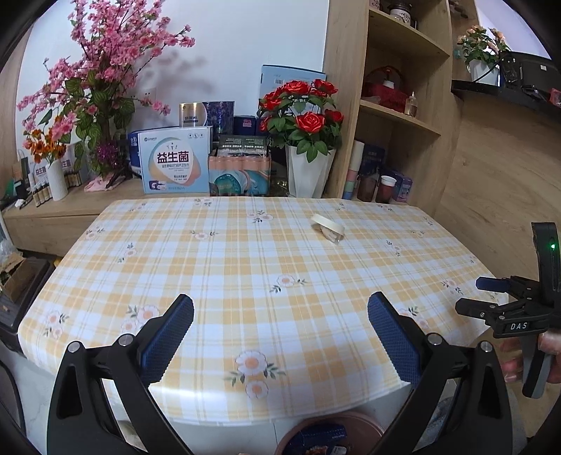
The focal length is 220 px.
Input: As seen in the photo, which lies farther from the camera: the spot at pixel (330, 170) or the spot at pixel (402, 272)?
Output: The spot at pixel (330, 170).
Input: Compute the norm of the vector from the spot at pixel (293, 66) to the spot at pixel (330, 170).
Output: ~53 cm.
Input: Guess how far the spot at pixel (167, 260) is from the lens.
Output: ~38 cm.
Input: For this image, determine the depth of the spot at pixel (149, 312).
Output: ~27 cm.
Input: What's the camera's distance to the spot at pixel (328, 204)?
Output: ~67 cm.
